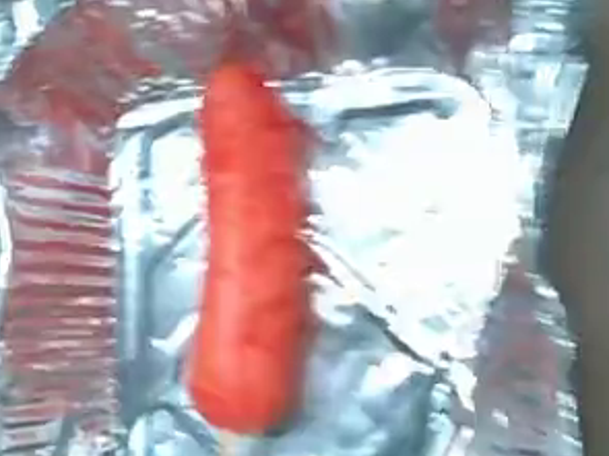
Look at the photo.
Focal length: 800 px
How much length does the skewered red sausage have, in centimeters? 10.0
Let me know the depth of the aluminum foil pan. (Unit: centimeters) 22.1
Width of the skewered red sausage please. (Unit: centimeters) 2.8
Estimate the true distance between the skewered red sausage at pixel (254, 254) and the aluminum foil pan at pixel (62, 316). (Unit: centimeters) 5.6
